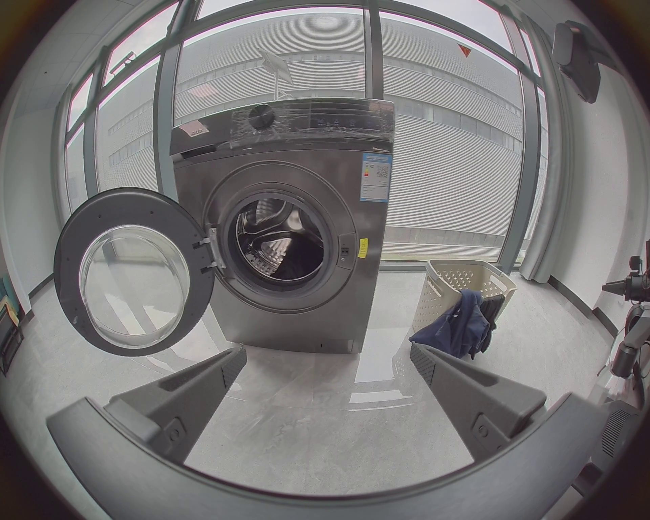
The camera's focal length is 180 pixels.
How far from the camera would you say point (187, 175) is?

about 376 millimetres

What's the depth to point (389, 298)?

about 1001 millimetres

Tell me the distance between the camera and point (355, 197).

about 393 millimetres

Is point (449, 251) more than 3000 millimetres from where the picture was taken?

no

